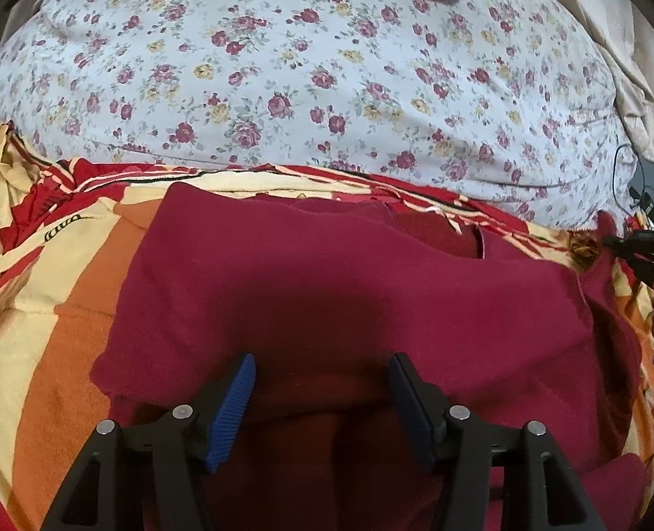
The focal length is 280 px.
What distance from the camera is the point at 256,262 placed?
0.140m

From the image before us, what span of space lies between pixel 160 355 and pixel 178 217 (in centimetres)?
9.2

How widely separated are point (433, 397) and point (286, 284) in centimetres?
8.4

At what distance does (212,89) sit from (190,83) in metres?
0.032

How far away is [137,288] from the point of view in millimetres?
122

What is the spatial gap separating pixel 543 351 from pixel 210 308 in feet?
0.669

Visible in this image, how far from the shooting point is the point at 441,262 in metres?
0.174

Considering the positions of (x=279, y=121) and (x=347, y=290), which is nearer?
(x=347, y=290)

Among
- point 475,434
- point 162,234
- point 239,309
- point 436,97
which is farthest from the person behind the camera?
point 436,97

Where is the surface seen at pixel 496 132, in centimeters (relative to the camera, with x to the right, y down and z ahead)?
(24.0, -19.5, 31.0)

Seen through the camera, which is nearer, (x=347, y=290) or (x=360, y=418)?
(x=360, y=418)

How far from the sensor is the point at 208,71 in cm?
24.8

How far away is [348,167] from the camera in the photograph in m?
0.316

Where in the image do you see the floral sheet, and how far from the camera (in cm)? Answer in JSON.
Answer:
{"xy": [300, 72], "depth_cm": 26.4}

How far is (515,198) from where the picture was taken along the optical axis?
1.138 feet

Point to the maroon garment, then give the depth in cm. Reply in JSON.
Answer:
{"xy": [345, 277], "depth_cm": 14.1}

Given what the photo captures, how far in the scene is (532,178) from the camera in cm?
32.8

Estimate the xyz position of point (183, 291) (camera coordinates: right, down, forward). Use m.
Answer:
(-0.071, 0.012, 0.126)

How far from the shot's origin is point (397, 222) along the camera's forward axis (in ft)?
0.674

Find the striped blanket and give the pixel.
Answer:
(50, 277)
